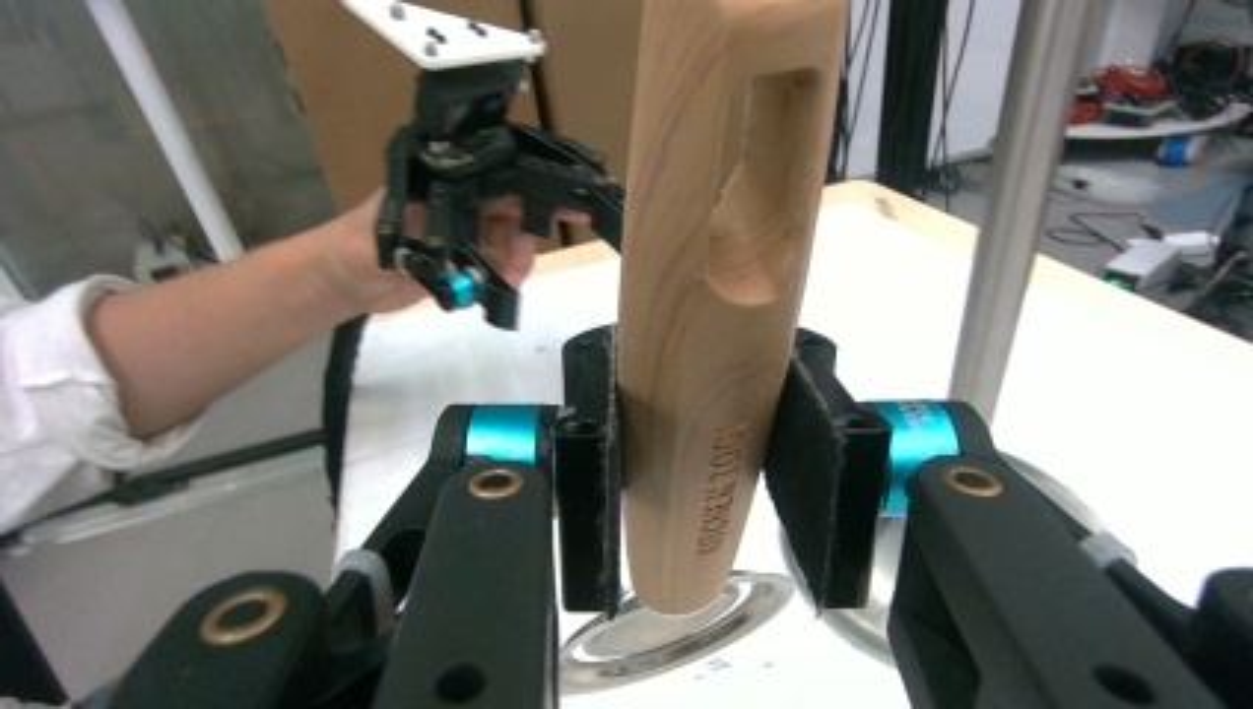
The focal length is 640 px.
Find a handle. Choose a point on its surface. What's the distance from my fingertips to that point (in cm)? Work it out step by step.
Where the fingertips would meet: at (676, 391), depth ≈ 11.2 cm
Handle: at (701, 39), depth ≈ 6.1 cm
Ahead = object depth − fingertip depth = 6.1 − 11.2 = -5.1 cm
Right of the fingertips ≈ -0.2 cm
Down from the fingertips ≈ -3.6 cm
Distance = √(ahead² + right² + down²) = √((-5.1)² + (-0.2)² + (-3.6)²) = 6.2 cm
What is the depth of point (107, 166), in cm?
204.1
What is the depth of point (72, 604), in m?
1.135
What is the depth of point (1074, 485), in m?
0.318
